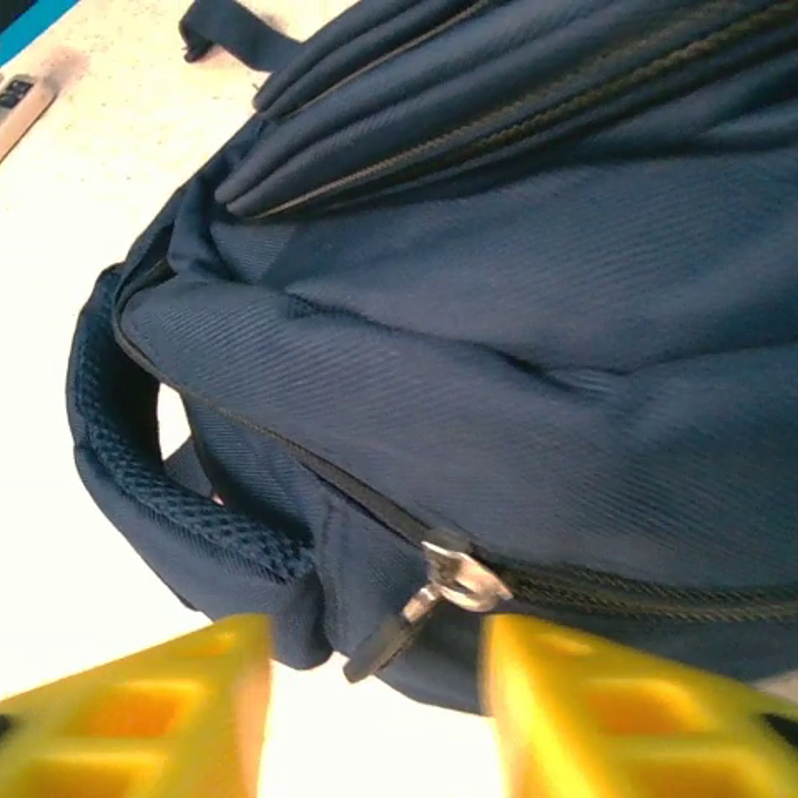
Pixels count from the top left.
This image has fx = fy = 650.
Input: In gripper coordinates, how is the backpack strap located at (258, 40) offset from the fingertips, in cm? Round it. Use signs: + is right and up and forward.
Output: (-6, +9, +33)
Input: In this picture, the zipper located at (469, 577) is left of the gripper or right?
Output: right
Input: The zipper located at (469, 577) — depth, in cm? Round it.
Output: 10
